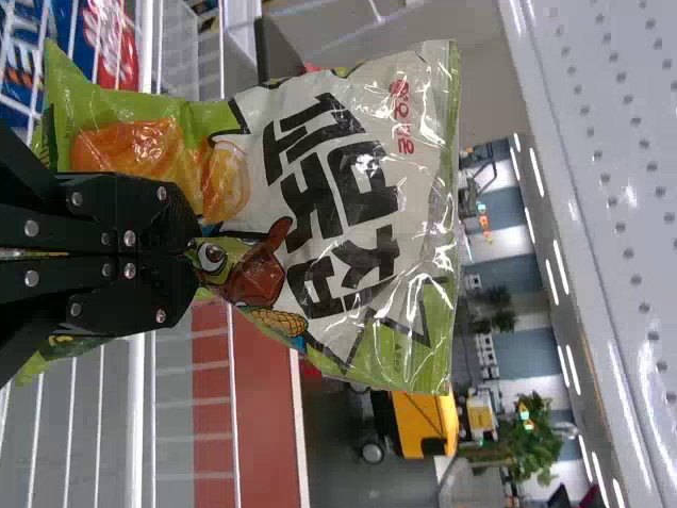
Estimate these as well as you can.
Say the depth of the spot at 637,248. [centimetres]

Roughly 24.0 cm.

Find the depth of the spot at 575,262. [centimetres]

I'd estimate 25.2 cm.

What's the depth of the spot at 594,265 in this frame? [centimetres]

Approximately 24.7 cm.

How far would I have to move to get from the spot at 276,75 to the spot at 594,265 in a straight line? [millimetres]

About 1155 mm.

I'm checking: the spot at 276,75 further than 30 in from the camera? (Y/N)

Y.

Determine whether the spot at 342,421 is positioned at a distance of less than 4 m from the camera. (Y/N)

Y.

